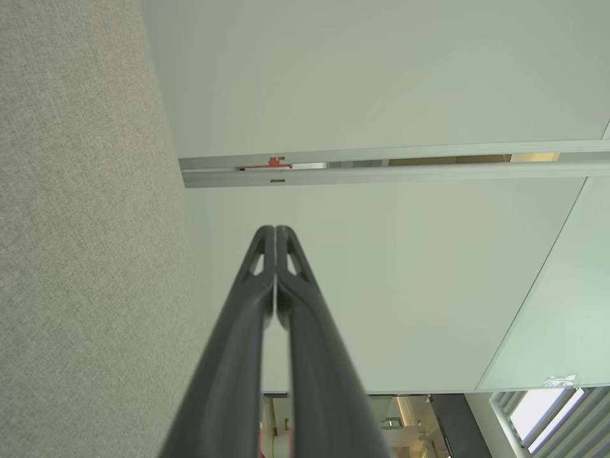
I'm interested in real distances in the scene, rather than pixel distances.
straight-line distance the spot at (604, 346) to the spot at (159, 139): 164.2 centimetres
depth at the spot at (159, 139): 33.1 centimetres
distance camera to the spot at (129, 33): 26.9 centimetres
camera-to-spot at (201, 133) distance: 68.4 centimetres
